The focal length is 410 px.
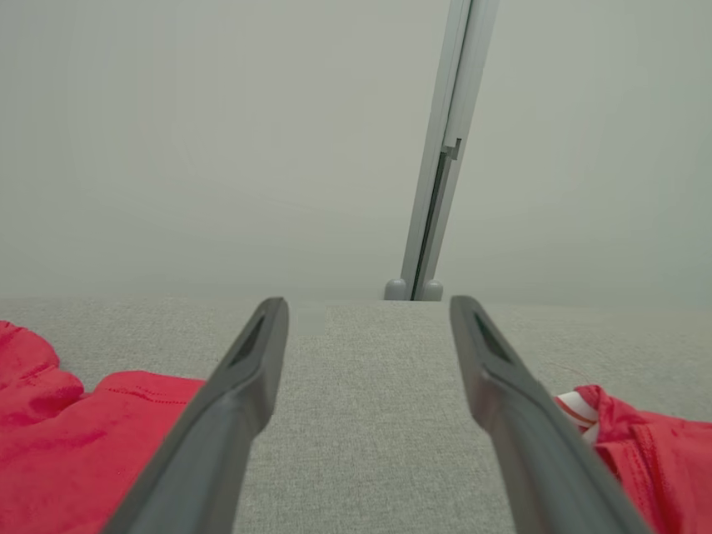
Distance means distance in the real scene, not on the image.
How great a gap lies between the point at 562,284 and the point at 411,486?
2.329 feet

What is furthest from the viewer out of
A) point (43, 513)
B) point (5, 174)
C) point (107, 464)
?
point (5, 174)

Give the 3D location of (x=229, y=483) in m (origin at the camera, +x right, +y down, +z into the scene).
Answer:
(-0.021, 0.036, 0.066)

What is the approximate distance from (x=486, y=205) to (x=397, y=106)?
0.766 ft

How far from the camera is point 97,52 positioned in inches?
21.76

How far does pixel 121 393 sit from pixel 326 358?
0.448 feet

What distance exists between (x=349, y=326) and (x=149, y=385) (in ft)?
0.55

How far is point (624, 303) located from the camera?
0.83m

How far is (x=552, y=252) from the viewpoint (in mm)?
767

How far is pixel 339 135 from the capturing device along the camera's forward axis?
639mm

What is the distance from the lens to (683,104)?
2.171 ft

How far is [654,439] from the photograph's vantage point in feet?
0.64

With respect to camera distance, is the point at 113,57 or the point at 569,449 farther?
the point at 113,57

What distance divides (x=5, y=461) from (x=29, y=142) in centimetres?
55.9

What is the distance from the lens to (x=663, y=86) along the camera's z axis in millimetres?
649

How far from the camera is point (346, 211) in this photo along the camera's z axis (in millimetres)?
692

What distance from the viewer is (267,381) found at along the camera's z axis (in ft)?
0.27

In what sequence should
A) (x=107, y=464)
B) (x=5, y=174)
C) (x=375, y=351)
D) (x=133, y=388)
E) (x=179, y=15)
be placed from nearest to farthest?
(x=107, y=464)
(x=133, y=388)
(x=375, y=351)
(x=179, y=15)
(x=5, y=174)

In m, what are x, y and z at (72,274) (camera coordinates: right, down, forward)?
(-0.460, 0.013, 0.683)

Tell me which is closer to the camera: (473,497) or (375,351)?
(473,497)

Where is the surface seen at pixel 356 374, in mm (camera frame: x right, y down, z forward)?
(1, 79, 298)

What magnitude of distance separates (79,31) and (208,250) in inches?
13.25

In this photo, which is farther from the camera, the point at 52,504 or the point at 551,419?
the point at 52,504
